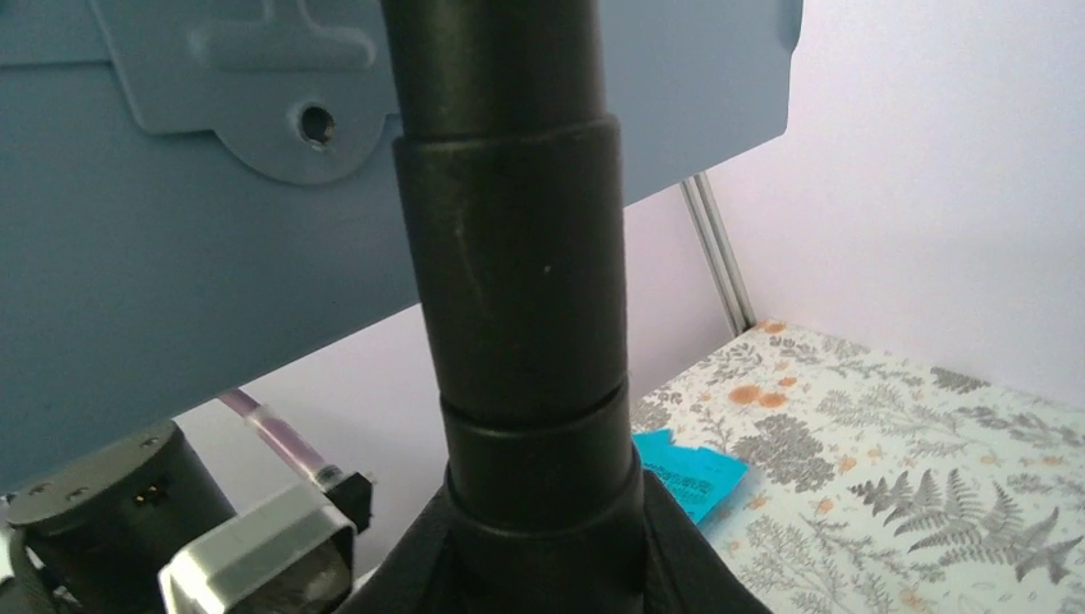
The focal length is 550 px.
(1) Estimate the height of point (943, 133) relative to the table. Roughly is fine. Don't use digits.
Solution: Two hundred sixty-five millimetres.
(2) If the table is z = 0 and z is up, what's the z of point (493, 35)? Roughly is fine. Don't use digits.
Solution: Four hundred thirty-six millimetres.
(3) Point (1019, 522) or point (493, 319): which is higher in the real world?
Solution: Point (493, 319).
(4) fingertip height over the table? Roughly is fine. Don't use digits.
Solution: Three hundred sixty-eight millimetres.
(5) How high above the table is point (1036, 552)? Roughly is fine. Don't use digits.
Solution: Zero millimetres.
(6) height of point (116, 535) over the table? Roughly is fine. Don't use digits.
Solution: Three hundred fifty-nine millimetres.
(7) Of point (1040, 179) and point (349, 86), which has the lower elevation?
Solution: Point (1040, 179).
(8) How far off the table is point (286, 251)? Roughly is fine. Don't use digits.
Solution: Four hundred twenty-six millimetres.
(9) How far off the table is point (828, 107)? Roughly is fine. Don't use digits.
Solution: Three hundred four millimetres.
